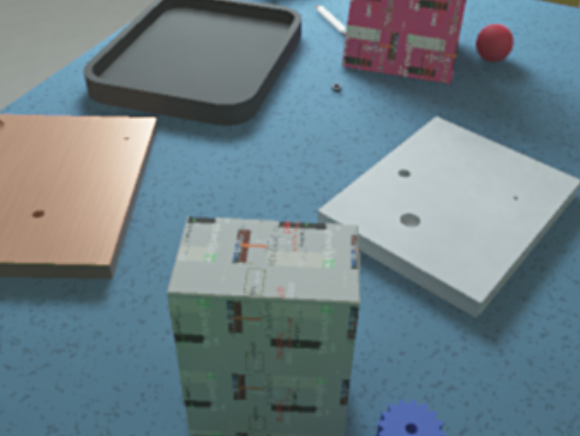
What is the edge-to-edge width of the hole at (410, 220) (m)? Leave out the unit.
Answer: 0.017
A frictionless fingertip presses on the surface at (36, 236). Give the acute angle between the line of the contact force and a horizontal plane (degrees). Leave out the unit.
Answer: 90
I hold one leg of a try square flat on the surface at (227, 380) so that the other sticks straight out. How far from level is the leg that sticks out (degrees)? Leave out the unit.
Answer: 0
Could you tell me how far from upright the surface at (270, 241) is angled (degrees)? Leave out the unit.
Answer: 90
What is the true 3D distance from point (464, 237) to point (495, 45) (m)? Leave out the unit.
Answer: 0.309
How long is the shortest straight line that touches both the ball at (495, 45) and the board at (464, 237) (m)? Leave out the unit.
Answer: 0.150
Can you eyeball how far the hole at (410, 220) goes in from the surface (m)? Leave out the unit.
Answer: 0.006
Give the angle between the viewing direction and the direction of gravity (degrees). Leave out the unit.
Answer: 48
